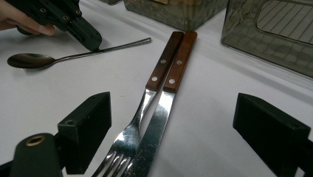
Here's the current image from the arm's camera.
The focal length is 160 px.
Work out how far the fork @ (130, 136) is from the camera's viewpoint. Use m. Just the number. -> 0.135
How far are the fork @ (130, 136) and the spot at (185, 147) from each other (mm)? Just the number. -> 46
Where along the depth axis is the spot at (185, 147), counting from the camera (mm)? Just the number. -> 125
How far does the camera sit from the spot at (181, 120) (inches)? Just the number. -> 5.5
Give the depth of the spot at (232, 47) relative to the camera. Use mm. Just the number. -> 191
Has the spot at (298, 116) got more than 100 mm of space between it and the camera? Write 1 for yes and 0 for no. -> 1
